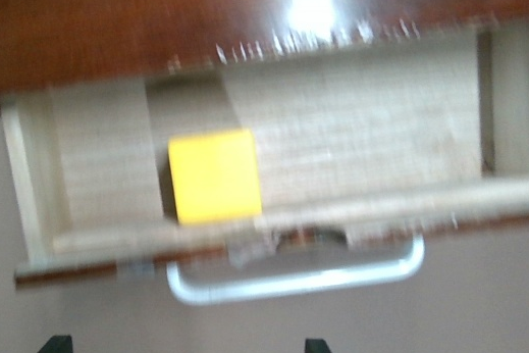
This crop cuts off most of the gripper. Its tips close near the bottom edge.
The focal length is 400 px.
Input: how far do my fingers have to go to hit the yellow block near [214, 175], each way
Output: Relative to the gripper's fingertips, the yellow block near [214, 175] is positioned 0.9 cm right, 6.8 cm up and 7.1 cm forward.
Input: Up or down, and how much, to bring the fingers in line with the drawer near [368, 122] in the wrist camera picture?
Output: In gripper coordinates, the vertical delta from the gripper's pointing axis to the drawer near [368, 122] is 10.3 cm up.
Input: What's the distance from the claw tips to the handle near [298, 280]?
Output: Distance from the claw tips to the handle near [298, 280] is estimated at 11.2 cm.
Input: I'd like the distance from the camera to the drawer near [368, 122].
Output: From where the picture was taken, the drawer near [368, 122] is about 27.2 cm away.
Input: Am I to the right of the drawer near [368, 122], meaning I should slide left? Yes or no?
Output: No
